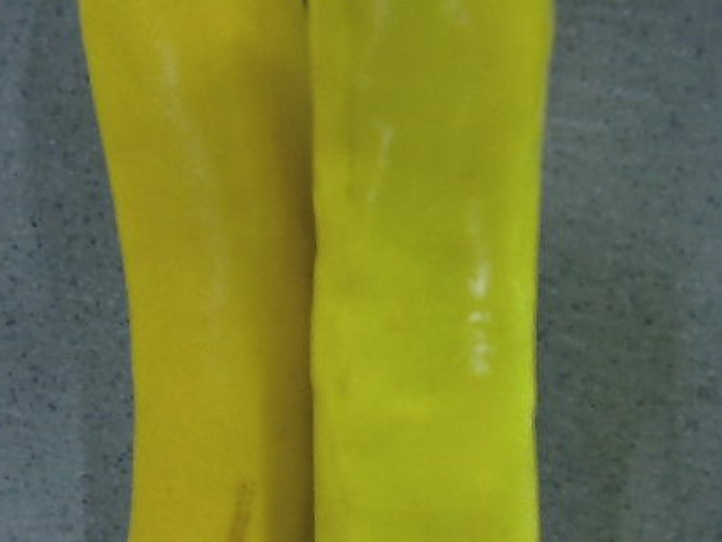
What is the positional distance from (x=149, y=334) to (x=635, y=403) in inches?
3.70

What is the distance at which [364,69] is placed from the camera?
107 mm

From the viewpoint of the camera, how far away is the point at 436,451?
0.363 ft

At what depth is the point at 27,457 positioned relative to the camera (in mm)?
166

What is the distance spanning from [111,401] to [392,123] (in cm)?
9.1

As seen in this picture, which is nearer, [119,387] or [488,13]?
[488,13]

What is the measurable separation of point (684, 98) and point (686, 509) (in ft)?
0.26

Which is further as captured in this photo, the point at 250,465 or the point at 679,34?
the point at 679,34

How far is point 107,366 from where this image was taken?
163 millimetres

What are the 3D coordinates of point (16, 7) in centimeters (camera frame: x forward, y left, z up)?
(15.9, 6.6, 5.0)

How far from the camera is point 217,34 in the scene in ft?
0.41

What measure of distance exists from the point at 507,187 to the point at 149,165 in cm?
5.6

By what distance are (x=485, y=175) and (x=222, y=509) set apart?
6.7 centimetres

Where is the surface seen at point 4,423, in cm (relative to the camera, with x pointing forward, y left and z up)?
(16.6, 7.3, -3.1)

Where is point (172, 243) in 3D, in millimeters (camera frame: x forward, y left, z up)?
(128, 30, 4)

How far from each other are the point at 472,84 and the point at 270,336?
0.164ft

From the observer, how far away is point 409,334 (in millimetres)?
110

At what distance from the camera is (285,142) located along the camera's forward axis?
12.9 centimetres

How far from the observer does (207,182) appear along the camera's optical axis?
12.6 centimetres

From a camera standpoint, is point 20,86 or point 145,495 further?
point 20,86

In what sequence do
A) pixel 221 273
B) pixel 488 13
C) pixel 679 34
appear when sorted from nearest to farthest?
pixel 488 13, pixel 221 273, pixel 679 34

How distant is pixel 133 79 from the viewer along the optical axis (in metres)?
0.13

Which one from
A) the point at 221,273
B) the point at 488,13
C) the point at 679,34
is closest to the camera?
the point at 488,13
